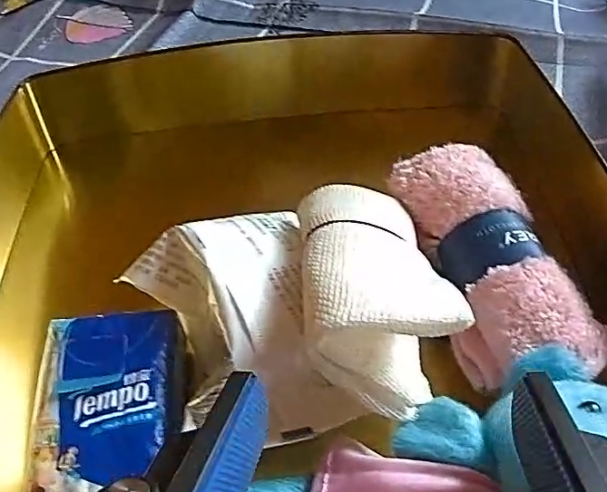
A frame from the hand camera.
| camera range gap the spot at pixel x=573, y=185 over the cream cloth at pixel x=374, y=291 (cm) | 6.8 |
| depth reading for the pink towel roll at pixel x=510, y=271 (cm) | 18.7 |
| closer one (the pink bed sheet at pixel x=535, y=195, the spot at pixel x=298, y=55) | Not in view |
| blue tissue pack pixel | x=115, y=400 |
